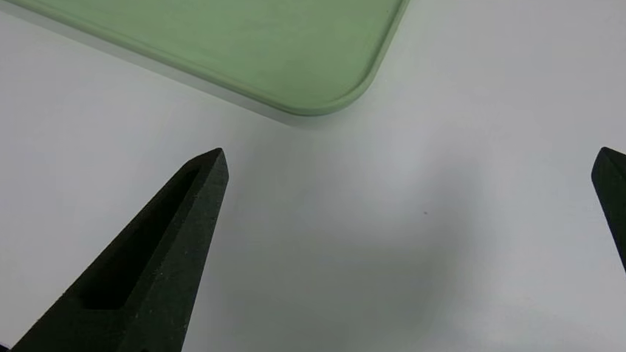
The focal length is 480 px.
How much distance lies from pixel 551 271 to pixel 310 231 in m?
0.112

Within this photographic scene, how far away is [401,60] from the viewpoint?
0.247 m

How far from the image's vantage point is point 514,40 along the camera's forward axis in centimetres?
24.6

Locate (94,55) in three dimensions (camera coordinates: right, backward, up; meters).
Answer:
(-0.110, -0.258, 0.061)

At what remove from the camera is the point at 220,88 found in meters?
0.247

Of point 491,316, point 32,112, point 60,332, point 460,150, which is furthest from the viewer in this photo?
point 32,112

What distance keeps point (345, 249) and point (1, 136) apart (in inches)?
6.84

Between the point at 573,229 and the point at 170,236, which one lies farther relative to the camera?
the point at 573,229

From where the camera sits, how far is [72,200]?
23.3 centimetres

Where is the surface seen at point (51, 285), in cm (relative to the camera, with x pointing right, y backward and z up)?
(-11.3, -22.1, -4.8)

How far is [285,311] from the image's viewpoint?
0.210 metres

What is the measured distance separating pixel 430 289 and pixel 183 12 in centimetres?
18.9

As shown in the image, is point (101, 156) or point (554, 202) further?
point (101, 156)

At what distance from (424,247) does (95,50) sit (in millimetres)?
193

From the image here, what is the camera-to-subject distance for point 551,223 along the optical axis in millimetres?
214

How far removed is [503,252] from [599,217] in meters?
0.051

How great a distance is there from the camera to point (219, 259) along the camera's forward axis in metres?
0.220

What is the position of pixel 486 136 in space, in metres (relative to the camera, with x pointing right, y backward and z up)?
(0.086, -0.230, 0.020)

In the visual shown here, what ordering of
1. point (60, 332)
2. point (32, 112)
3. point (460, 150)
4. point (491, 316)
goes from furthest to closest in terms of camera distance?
1. point (32, 112)
2. point (460, 150)
3. point (491, 316)
4. point (60, 332)

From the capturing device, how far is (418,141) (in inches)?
9.12

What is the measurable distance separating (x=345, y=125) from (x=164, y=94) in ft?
0.299

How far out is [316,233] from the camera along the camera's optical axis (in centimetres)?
22.0
